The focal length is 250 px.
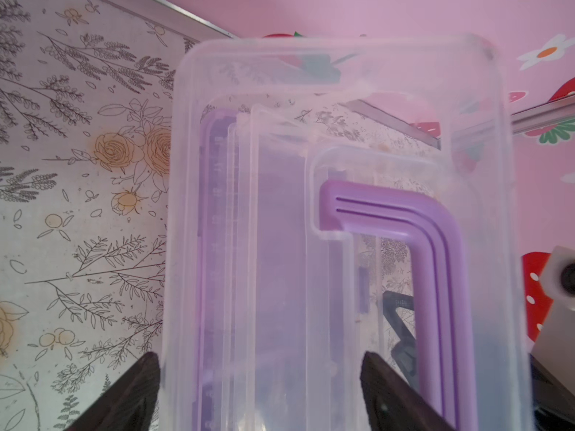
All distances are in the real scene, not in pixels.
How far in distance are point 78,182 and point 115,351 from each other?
4.89 inches

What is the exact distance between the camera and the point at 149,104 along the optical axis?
20.7 cm

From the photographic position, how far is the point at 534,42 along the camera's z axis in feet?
1.218

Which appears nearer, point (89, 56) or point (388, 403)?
point (388, 403)

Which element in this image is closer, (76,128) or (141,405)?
(141,405)

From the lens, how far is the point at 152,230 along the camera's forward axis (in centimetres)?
19.9

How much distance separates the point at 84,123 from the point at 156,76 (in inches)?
2.89

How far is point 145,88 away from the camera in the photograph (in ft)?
0.676

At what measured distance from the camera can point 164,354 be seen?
0.560 ft

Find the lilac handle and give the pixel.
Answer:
[396,216]

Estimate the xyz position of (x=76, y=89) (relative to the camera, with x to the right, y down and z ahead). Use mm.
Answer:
(-161, -90, 174)

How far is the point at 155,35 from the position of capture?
0.217 metres

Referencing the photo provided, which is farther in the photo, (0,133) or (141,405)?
(0,133)

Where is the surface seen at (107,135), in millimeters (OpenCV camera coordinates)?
(-145, -60, 184)

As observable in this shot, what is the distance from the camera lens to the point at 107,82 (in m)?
0.188

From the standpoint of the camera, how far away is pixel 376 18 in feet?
0.978

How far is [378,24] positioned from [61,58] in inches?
12.53

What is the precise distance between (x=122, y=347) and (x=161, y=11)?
0.283m
